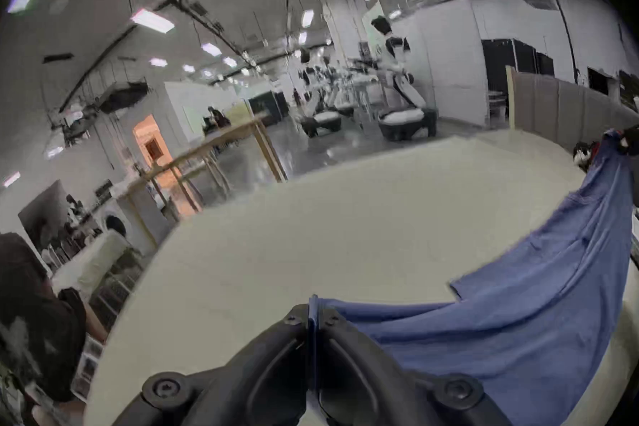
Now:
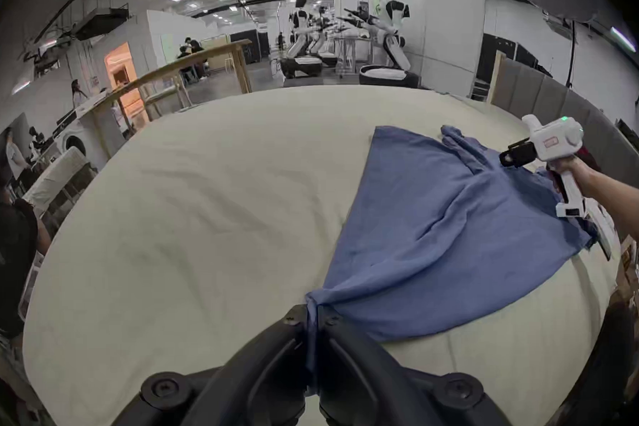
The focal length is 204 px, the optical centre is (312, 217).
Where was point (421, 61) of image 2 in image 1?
[433, 92]
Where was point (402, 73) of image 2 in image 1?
[419, 112]
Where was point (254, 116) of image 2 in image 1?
[287, 225]
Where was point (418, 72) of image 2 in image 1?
[433, 105]
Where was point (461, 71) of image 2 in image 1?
[473, 92]
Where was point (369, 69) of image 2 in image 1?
[386, 115]
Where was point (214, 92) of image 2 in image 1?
[243, 158]
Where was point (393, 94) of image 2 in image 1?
[421, 162]
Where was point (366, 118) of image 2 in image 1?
[400, 216]
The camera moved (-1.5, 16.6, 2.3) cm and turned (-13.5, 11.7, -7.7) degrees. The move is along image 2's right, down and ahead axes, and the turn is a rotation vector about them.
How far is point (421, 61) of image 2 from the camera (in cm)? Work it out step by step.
Same point in image 1: (433, 92)
Lens distortion: too large to triangulate
Depth ≈ 225.5 cm
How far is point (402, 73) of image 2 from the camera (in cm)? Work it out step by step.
Same point in image 1: (419, 112)
Lens distortion: too large to triangulate
Depth ≈ 184.6 cm
